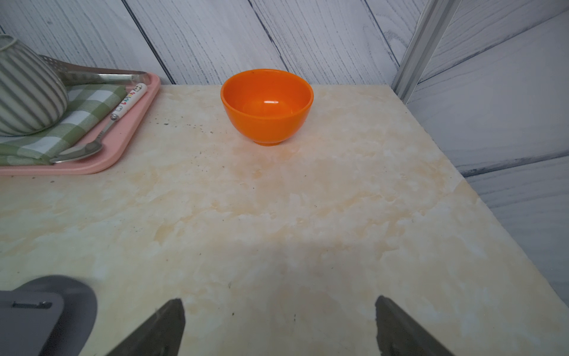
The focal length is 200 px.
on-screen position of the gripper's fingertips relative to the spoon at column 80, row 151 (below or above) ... below
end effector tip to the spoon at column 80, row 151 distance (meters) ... 0.277
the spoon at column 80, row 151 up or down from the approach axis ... up
